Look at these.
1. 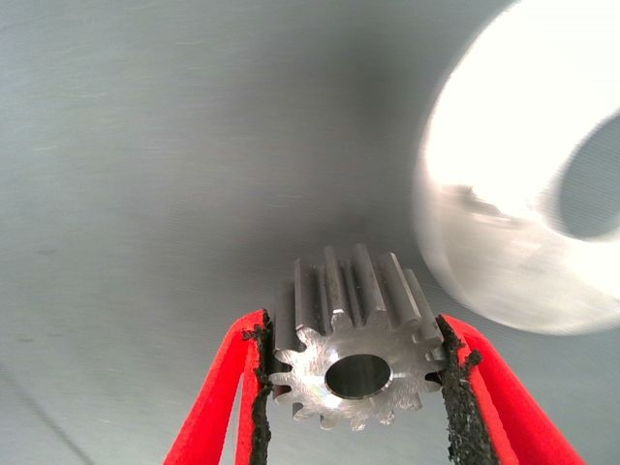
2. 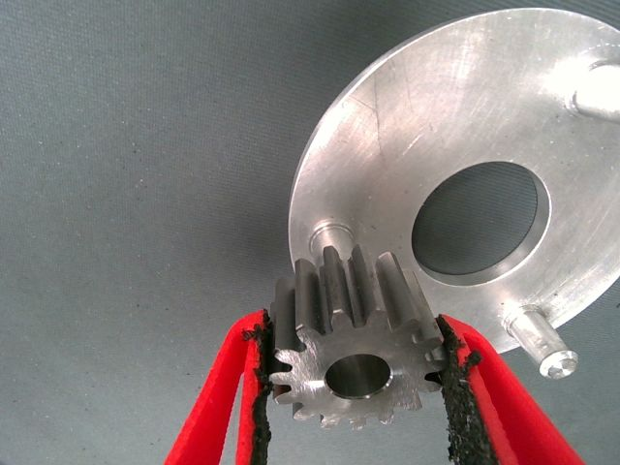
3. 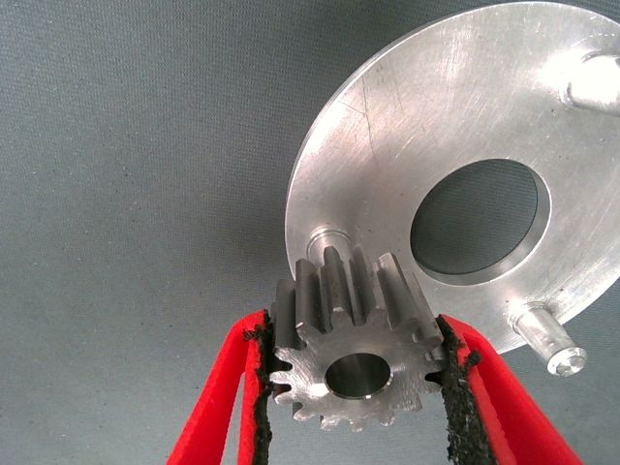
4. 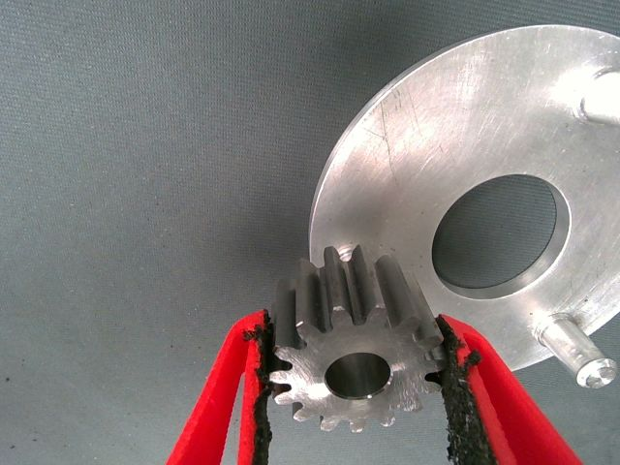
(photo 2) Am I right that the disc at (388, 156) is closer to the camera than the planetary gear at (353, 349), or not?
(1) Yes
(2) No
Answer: 2
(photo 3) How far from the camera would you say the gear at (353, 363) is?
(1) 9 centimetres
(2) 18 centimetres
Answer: 1
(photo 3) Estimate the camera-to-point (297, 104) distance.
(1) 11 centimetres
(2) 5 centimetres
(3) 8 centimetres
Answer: 1
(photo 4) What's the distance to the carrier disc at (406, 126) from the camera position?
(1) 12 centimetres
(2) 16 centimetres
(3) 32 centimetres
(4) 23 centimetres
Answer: 1
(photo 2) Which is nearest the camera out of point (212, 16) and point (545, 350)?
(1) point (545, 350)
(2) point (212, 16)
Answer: 2
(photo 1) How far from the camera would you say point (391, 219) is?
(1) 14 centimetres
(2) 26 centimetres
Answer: 1
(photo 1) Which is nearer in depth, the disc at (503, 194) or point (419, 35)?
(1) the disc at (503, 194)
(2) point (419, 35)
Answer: 2
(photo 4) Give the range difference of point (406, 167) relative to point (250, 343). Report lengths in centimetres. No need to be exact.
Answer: 4 centimetres
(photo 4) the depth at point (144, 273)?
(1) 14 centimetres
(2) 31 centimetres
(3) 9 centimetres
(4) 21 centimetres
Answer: 1
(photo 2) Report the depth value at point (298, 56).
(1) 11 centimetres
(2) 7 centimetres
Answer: 1
